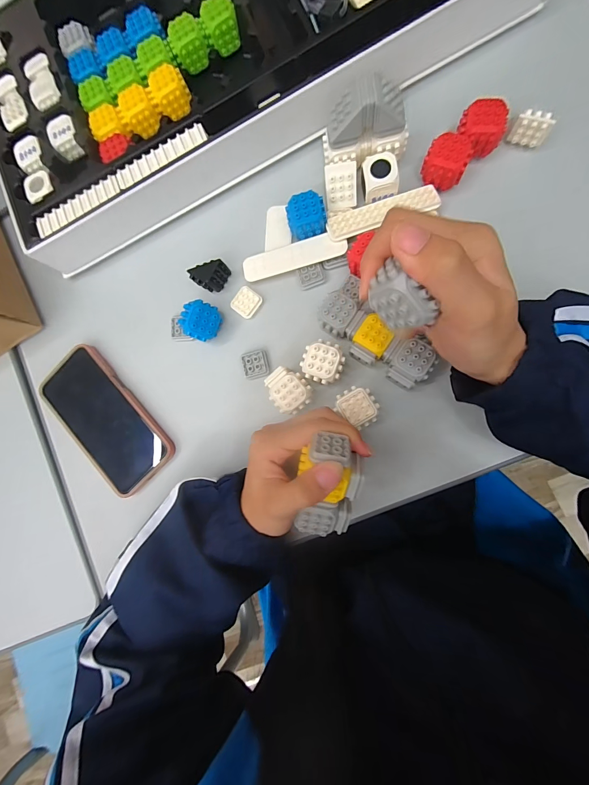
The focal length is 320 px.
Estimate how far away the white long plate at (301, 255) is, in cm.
31.9
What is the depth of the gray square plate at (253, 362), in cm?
33.0
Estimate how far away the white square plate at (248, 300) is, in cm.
33.5
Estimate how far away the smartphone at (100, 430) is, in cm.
35.7
